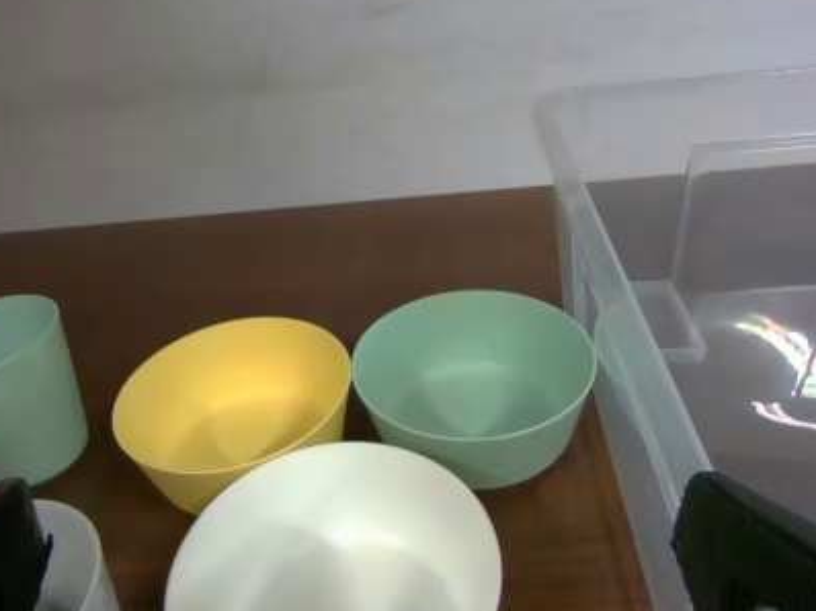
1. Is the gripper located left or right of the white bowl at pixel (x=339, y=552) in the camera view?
Right
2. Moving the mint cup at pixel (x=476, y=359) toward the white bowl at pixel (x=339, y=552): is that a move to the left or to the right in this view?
Left
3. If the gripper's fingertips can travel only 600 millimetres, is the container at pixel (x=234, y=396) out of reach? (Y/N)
N
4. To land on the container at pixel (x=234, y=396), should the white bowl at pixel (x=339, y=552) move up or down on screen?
Up
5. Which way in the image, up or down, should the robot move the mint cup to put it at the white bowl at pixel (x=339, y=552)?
Down
